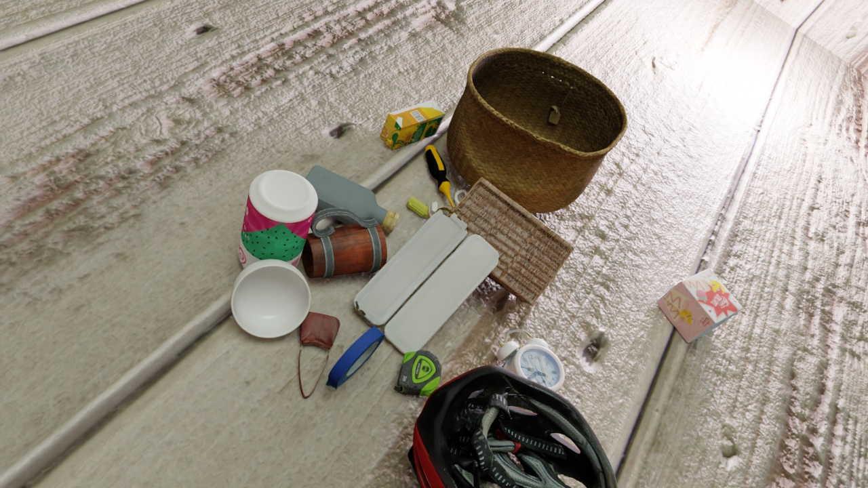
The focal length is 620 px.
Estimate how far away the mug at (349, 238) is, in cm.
92.5
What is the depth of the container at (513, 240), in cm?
100.6
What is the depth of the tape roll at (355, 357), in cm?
83.0
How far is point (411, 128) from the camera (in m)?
1.16
